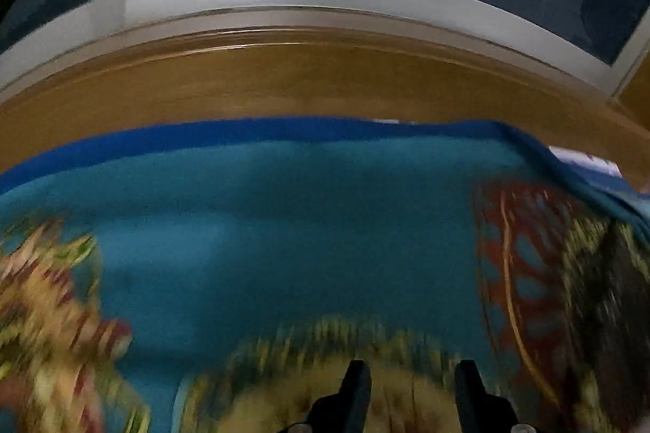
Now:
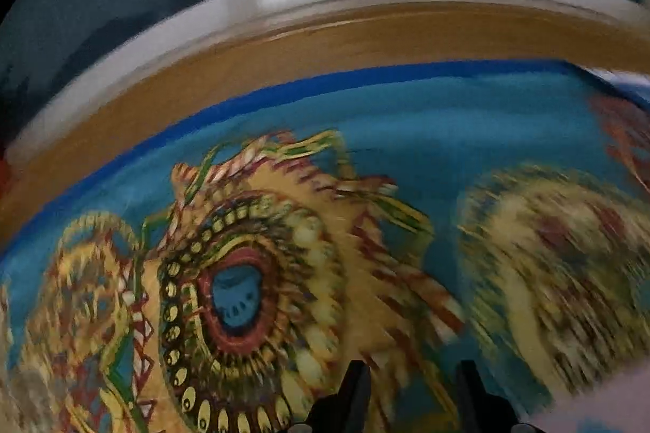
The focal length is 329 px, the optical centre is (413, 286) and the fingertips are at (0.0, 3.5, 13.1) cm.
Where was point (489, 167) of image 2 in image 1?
[258, 328]
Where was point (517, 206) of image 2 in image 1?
[250, 424]
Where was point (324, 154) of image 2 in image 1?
[82, 269]
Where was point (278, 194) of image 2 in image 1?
[41, 314]
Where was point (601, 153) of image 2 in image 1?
[465, 292]
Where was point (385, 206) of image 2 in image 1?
[113, 374]
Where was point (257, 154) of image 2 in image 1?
[33, 252]
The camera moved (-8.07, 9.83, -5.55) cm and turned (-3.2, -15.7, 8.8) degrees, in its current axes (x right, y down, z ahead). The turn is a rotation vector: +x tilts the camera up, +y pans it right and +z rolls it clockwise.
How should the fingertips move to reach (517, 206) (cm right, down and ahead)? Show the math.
Same point in image 1: (250, 424)
Lens distortion: too large to triangulate
Depth ≈ 18.7 cm
Right of the camera ≈ 6.3 cm
Down from the camera ≈ -4.8 cm
Offset = (right, down, depth) - fingertips = (6.3, -4.8, 18.7) - (0.0, 3.5, 13.1) = (6.3, -8.3, 5.6) cm
Would the fingertips close on that exact spot? no
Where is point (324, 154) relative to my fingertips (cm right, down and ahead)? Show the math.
Same point in image 1: (82, 269)
Lens distortion: too large to triangulate
Depth ≈ 20.9 cm
Right of the camera ≈ -6.2 cm
Down from the camera ≈ -9.2 cm
Offset = (right, down, depth) - fingertips = (-6.2, -9.2, 20.9) - (0.0, 3.5, 13.1) = (-6.2, -12.7, 7.8) cm
Would the fingertips close on that exact spot? no
